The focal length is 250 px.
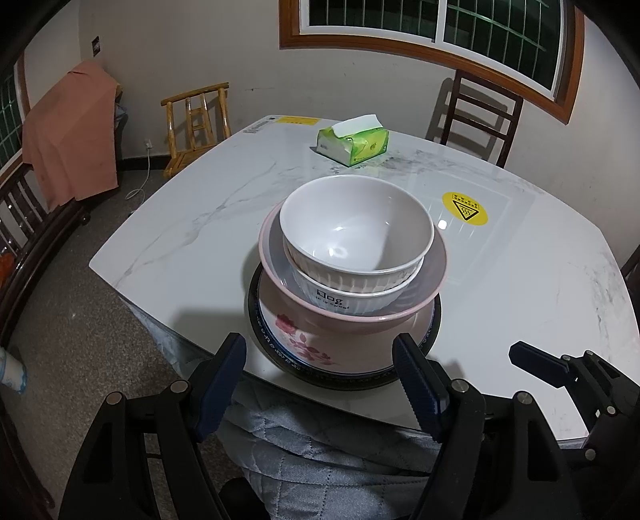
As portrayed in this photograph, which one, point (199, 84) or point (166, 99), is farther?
point (199, 84)

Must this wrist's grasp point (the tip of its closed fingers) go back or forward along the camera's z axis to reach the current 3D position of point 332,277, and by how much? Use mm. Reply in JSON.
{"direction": "forward", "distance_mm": 24}

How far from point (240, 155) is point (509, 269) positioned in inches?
22.83

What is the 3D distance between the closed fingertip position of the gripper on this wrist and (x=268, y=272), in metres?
0.056

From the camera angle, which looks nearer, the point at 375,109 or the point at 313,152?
the point at 313,152

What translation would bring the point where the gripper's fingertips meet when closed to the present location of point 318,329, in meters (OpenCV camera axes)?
(0.000, 0.020, 0.103)

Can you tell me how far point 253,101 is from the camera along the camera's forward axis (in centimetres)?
113.1

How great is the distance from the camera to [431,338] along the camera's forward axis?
0.699 ft

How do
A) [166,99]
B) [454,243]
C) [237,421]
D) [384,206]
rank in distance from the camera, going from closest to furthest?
[384,206] < [237,421] < [454,243] < [166,99]

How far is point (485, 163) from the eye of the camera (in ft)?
1.773

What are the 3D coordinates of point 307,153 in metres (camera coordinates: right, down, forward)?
(-0.025, -0.257, 0.492)

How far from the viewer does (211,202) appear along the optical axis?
1.268 ft

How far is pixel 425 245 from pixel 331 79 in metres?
1.215

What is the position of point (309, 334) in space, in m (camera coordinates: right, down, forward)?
(-0.008, 0.058, 0.226)

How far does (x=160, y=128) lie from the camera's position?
1389 mm

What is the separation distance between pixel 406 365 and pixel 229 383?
75 millimetres

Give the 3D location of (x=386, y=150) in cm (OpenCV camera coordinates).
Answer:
(15.6, -28.0, 50.4)

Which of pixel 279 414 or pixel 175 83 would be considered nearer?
pixel 279 414

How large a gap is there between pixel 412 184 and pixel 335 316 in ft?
1.249

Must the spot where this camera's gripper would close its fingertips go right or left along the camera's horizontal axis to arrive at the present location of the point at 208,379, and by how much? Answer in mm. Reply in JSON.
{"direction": "left", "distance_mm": 39}

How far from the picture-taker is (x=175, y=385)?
7.0cm

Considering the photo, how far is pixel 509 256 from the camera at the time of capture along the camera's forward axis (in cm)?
31.7

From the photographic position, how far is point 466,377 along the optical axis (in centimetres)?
20.9

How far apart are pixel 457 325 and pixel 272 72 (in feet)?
4.568

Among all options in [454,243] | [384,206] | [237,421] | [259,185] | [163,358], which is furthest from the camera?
[163,358]

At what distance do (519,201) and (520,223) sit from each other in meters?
0.108

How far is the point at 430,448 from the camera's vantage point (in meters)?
0.186
